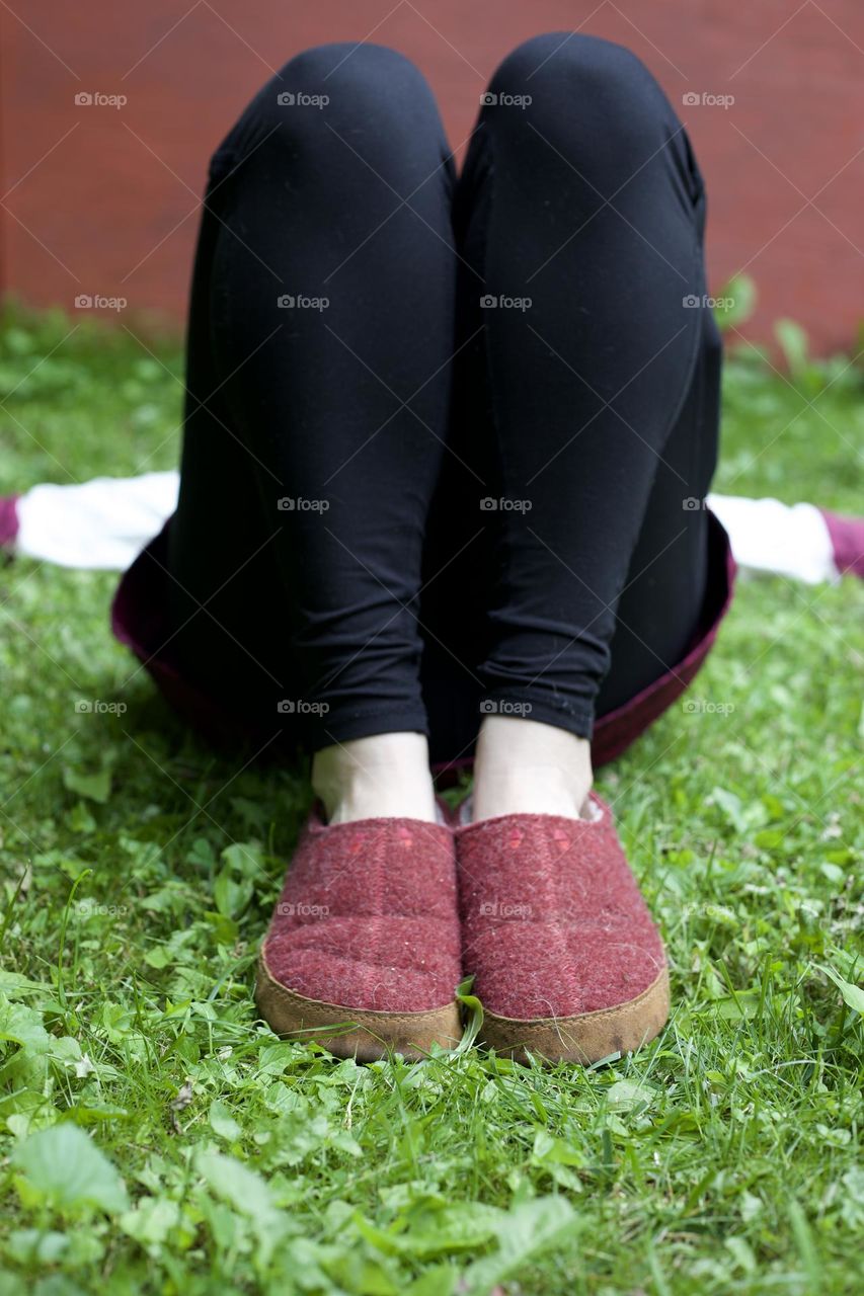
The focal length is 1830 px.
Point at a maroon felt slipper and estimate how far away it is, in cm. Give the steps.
Position in the image: (559, 936)
Opposite edges: (513, 817), (604, 1055)
Apparent size = √((604 − 513)² + (1055 − 817)²) = 255 px
True size ≈ 13.0 cm
Depth = focal length × true size ÷ apparent size = 1830 × 13.0 ÷ 255 = 93.3 cm
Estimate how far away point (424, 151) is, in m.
1.012
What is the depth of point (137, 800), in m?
1.183
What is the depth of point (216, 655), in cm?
113.6
